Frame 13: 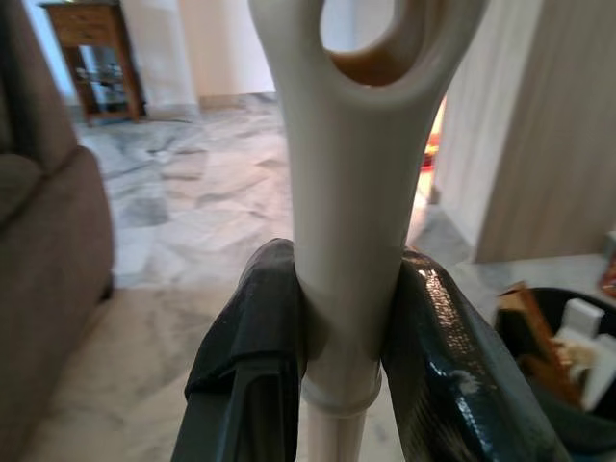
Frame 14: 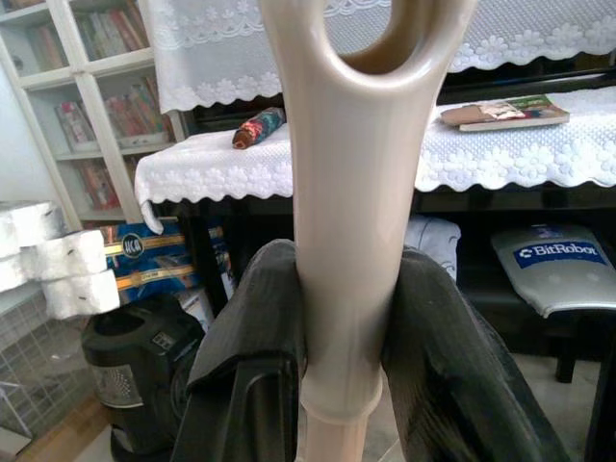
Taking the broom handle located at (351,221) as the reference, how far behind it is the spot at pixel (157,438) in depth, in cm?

About 80.4 cm.

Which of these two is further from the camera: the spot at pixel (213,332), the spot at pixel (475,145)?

The spot at pixel (475,145), I'd say.

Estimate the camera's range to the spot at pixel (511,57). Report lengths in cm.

80.9 cm, roughly.

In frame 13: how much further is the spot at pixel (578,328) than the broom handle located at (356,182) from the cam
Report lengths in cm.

Approximately 66.1 cm.

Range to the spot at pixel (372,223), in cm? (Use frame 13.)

I'd estimate 6.3 cm.

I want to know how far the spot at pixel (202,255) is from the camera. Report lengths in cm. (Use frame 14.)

About 108.5 cm.

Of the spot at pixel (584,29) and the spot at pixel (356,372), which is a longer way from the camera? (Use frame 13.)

Probably the spot at pixel (584,29).

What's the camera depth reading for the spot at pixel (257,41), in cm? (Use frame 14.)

It's 93.9 cm away.

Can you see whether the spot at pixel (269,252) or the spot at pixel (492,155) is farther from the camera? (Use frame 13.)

It would be the spot at pixel (492,155).

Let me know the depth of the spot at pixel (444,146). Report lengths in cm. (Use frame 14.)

Roughly 66.6 cm from the viewpoint.

